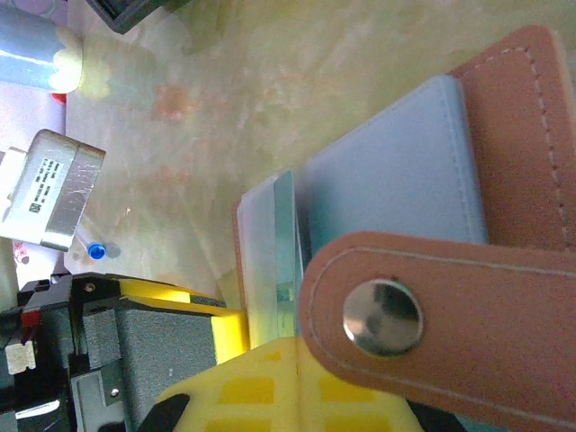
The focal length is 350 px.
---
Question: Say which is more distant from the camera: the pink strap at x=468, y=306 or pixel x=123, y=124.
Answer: Pixel x=123, y=124.

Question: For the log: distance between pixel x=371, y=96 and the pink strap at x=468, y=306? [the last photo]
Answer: Around 10.1 centimetres, point to point.

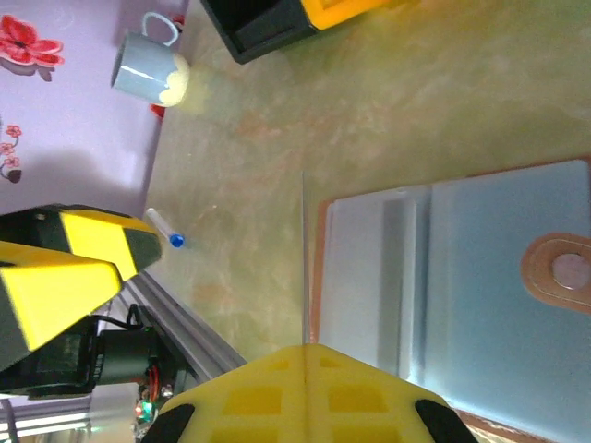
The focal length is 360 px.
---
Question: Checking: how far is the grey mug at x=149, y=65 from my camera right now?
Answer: Close to 50.4 centimetres.

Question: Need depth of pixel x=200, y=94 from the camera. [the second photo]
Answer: Its depth is about 49.0 centimetres.

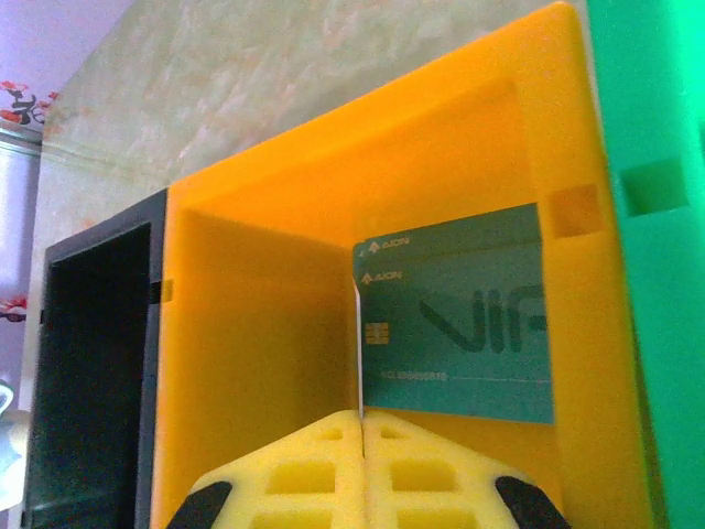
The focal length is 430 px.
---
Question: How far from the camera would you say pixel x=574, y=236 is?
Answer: 6.2 centimetres or so.

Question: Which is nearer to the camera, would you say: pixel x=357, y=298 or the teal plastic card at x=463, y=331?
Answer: The teal plastic card at x=463, y=331 is nearer the lens.

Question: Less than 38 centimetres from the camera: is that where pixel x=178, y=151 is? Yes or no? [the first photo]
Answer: Yes.

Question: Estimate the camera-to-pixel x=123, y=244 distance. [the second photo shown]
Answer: 21.1 centimetres.

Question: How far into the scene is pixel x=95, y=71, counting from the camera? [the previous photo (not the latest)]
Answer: Looks like 65.1 centimetres.

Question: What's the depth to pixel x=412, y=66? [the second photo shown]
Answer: About 20.4 centimetres.

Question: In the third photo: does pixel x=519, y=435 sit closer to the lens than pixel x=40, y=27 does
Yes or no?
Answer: Yes.

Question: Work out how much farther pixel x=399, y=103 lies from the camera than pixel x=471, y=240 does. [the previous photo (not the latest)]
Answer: It's 5.7 centimetres deeper.

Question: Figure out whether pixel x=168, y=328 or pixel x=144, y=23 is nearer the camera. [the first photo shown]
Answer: The closer one is pixel x=168, y=328.

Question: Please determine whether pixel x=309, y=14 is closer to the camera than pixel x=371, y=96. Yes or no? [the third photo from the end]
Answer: No.

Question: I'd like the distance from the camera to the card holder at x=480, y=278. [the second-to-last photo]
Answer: The camera is 14.4 centimetres from the card holder at x=480, y=278.

